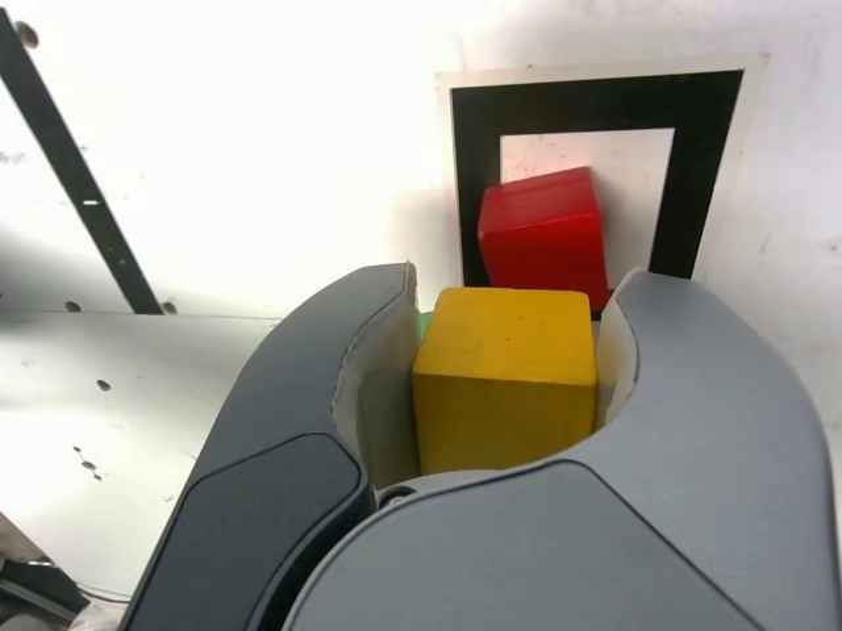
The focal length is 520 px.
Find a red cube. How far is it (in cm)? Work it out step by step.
Position in the image: (540, 222)
Endpoints: (481, 250), (602, 236)
Size in the image = √((602 − 481)² + (250 − 236)²) = 122 px
Physical size ≈ 4.0 cm
Distance from the camera = focal length × physical size ÷ size in the image = 520 × 4.0 ÷ 122 = 17.0 cm
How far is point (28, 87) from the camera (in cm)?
21.6
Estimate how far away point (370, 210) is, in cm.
22.4
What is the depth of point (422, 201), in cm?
21.7
